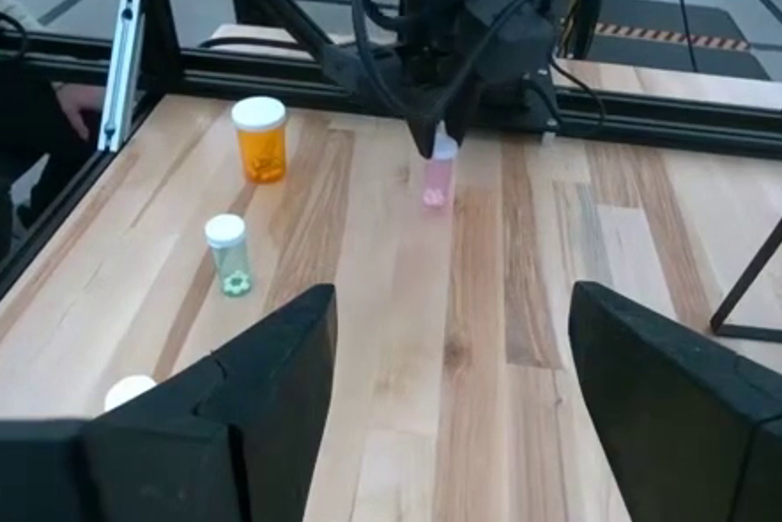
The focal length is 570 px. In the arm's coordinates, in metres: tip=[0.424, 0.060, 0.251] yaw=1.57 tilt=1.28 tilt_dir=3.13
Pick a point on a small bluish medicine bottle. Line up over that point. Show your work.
Small bluish medicine bottle: at (227, 225)
Where the gripper would land: below the picture
Gap right in the picture ≈ -0.123 m
Gap up in the picture ≈ 0.229 m
Picture right, in the arm's axes = (cos(yaw), sin(yaw)) = (cos(1.57), sin(1.57)) = (0.001, 1.000)
Picture up, in the arm's axes = (-sin(yaw), cos(yaw)) = (-1.000, 0.001)
Move = gap right × picture right + gap up × picture up = -0.123 × (0.001, 1.000) + 0.229 × (-1.000, 0.001) = (-0.229, -0.123) m
Goal = tip + move = (0.424, 0.060) + (-0.229, -0.123) = (0.195, -0.063) m
Length of the move = √((-0.229)² + (-0.123)²) = 0.260 m
Lined up to begin with (within 0.02 m)? 0.260 ≥ 0.02, so no
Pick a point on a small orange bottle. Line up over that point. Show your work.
Small orange bottle: at (259, 115)
Where the gripper would land: below the picture
Gap right in the picture ≈ -0.126 m
Gap up in the picture ≈ 0.363 m
Picture right, in the arm's axes = (cos(yaw), sin(yaw)) = (cos(1.57), sin(1.57)) = (0.001, 1.000)
Picture up, in the arm's axes = (-sin(yaw), cos(yaw)) = (-1.000, 0.001)
Move = gap right × picture right + gap up × picture up = -0.126 × (0.001, 1.000) + 0.363 × (-1.000, 0.001) = (-0.363, -0.126) m
Goal = tip + move = (0.424, 0.060) + (-0.363, -0.126) = (0.061, -0.066) m
Length of the move = √((-0.363)² + (-0.126)²) = 0.384 m
Lined up to begin with (within 0.02 m)? 0.384 ≥ 0.02, so no
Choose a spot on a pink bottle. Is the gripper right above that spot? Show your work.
Pink bottle: at (439, 165)
Where the gripper would land: below the picture
Gap right in the picture ≈ 0.028 m
Gap up in the picture ≈ 0.322 m
Picture right, in the arm's axes = (cos(yaw), sin(yaw)) = (cos(1.57), sin(1.57)) = (0.001, 1.000)
Picture up, in the arm's axes = (-sin(yaw), cos(yaw)) = (-1.000, 0.001)
Move = gap right × picture right + gap up × picture up = 0.028 × (0.001, 1.000) + 0.322 × (-1.000, 0.001) = (-0.322, 0.028) m
Goal = tip + move = (0.424, 0.060) + (-0.322, 0.028) = (0.102, 0.088) m
Length of the move = √((-0.322)² + 0.028²) = 0.323 m
Lined up (within 0.02 m)? 0.323 ≥ 0.02, so no
